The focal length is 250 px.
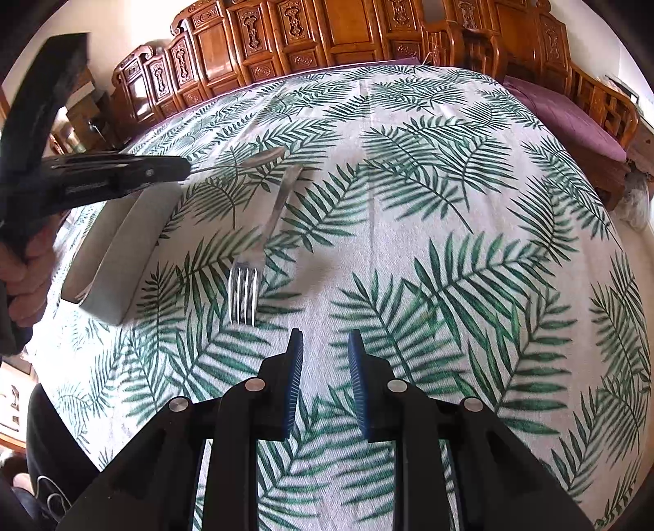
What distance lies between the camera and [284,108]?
363 mm

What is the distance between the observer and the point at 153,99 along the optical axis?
41.59 inches

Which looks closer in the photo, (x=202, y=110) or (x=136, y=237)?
(x=136, y=237)

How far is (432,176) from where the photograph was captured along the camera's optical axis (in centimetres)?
20.7

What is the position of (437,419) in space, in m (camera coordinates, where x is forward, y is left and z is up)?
(0.067, -0.037, -0.048)

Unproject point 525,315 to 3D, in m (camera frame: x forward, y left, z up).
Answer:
(0.128, -0.133, -0.027)

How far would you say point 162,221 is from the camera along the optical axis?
10.02 inches

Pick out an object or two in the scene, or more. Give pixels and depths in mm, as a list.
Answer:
- spoon (261, 157): 281 mm

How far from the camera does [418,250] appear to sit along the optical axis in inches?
6.76

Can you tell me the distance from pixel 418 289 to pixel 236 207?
0.19 m

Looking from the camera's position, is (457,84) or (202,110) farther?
(202,110)

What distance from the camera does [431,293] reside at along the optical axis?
0.15 metres

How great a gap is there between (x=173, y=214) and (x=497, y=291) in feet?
1.13

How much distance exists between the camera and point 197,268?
209mm

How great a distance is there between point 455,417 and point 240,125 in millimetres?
477

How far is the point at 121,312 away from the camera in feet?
0.65

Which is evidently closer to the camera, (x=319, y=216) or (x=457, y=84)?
(x=319, y=216)

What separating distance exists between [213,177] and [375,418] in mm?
322
